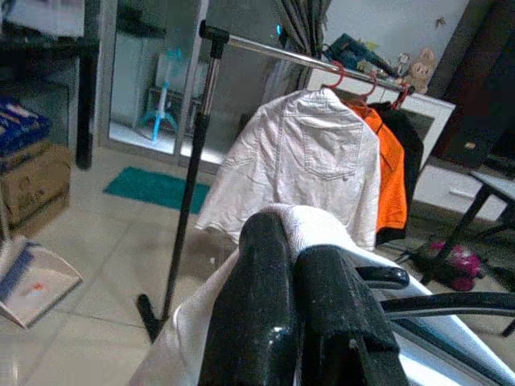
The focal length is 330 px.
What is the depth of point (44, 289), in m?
1.03
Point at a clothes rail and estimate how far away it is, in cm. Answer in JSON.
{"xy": [322, 65], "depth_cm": 78.0}
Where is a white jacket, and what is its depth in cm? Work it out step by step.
Pixel: (306, 160)
Edges: (222, 163), (380, 170)
Size in the image = sqrt((380 - 222)^2 + (170 - 163)^2) = 158 px
True size: about 42.8 cm
Depth = focal length * true size / size in the image = 330 * 42.8 / 158 = 89.4 cm
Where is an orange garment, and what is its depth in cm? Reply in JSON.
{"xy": [389, 177], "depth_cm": 89.9}
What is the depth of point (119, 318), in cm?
102.9
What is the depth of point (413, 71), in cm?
171.3
